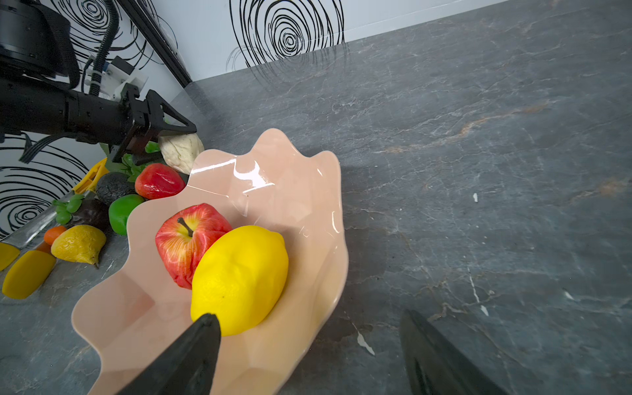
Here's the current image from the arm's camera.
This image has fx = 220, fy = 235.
<question>Relative to the red apple located at (189, 232), is steering to the right a move away from or toward it?</question>
<answer>Away from.</answer>
<question>A vertical line starts at the photo's centre and slides sideways. To cross the red apple located at (189, 232) before reaching a side edge, which way should it slide, right or left?</question>
<answer>Left.</answer>
